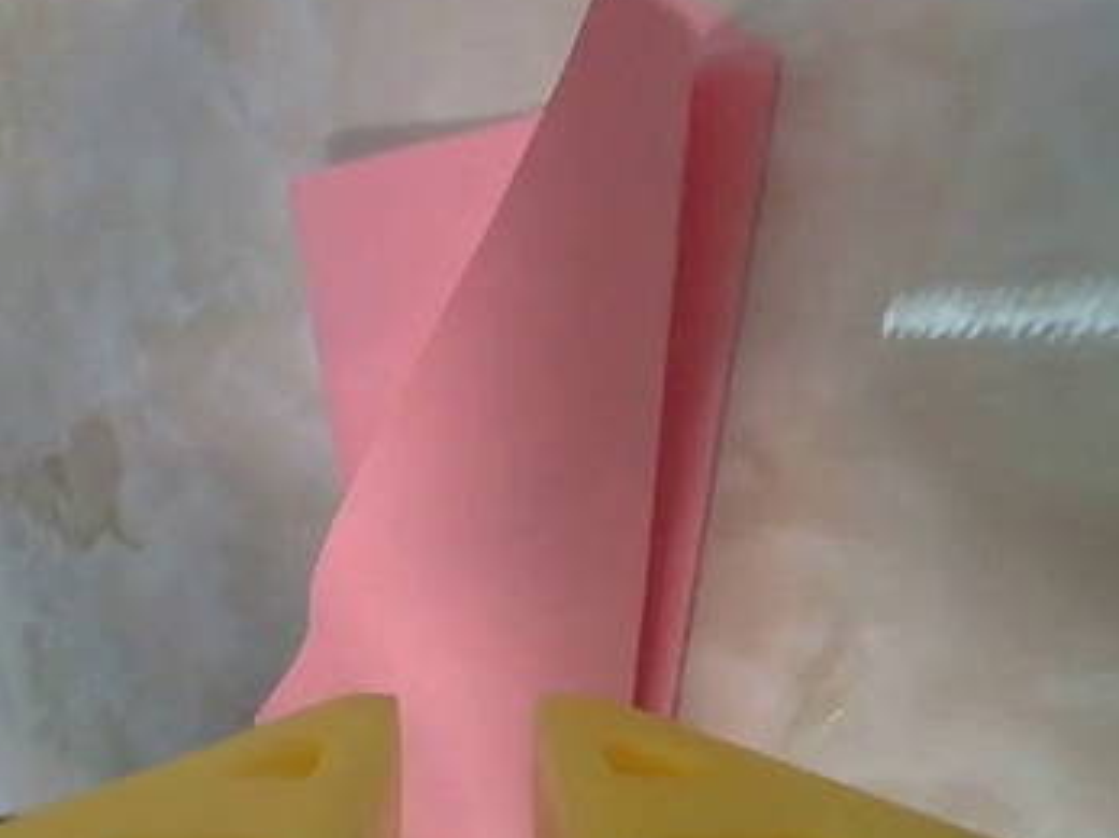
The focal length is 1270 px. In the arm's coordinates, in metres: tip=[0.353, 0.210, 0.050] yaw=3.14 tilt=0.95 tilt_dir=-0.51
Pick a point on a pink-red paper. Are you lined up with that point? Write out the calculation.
Pink-red paper: at (530, 278)
Where the gripper would land, going straight down: (800, 637)
Gap right in the picture ≈ -0.029 m
Gap up in the picture ≈ 0.034 m
Picture right, in the arm's axes = (cos(yaw), sin(yaw)) = (cos(3.14), sin(3.14)) = (-1.000, 0.002)
Picture up, in the arm's axes = (-sin(yaw), cos(yaw)) = (-0.002, -1.000)
Move = gap right × picture right + gap up × picture up = -0.029 × (-1.000, 0.002) + 0.034 × (-0.002, -1.000) = (0.029, -0.034) m
New position = tip + move = (0.353, 0.210) + (0.029, -0.034) = (0.382, 0.176) m
Length of the move = √(0.029² + (-0.034)²) = 0.045 m
Lined up (within 0.02 m)? 0.045 ≥ 0.02, so no
